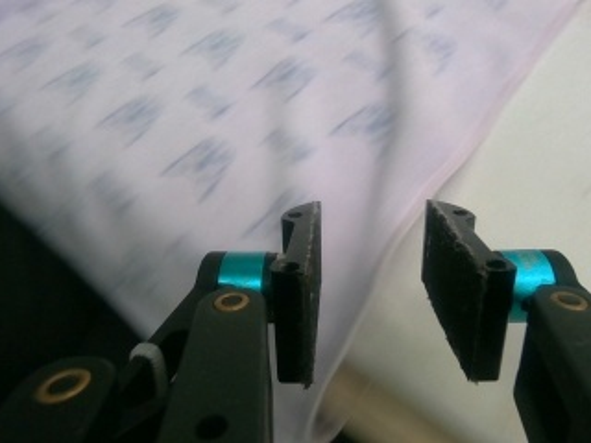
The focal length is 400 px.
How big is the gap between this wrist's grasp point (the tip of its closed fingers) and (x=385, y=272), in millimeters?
35

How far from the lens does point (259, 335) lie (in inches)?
2.40

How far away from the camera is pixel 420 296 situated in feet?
0.442

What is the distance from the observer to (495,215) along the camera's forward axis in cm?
14.4

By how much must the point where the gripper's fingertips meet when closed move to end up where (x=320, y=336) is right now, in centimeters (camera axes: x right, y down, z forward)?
(-1.0, 3.3, 2.5)

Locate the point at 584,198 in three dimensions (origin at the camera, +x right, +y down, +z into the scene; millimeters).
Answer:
(108, -9, 141)

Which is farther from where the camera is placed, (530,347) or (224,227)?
(224,227)

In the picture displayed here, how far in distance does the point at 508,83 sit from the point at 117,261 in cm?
18.7

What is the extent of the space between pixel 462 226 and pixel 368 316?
0.194 feet

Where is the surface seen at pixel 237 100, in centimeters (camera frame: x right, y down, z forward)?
(-2.8, -5.9, 19.9)

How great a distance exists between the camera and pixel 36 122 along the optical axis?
217 mm

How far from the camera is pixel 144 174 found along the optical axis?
185 mm

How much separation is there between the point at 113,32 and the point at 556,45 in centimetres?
24.4

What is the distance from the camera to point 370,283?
0.140 meters

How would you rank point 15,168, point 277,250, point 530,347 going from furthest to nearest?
point 15,168 → point 277,250 → point 530,347

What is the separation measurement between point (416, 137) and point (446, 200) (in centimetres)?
3.3

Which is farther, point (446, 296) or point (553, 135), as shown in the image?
point (553, 135)

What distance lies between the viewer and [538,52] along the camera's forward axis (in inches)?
7.13

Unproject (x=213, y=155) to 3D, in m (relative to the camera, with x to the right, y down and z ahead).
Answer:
(-0.036, -0.029, 0.184)

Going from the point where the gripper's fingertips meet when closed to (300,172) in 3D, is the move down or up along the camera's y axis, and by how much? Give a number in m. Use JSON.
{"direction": "up", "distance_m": 0.027}

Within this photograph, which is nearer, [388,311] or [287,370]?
[287,370]

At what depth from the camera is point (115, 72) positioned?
227mm

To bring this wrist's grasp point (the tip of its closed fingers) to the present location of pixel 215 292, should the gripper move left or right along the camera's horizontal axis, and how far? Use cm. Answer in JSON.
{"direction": "left", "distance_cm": 3.3}

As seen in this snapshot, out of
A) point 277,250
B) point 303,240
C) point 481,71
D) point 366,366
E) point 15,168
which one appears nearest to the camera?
point 303,240

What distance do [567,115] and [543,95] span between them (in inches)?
0.58

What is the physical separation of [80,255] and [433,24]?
203mm

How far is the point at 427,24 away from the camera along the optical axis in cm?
20.4
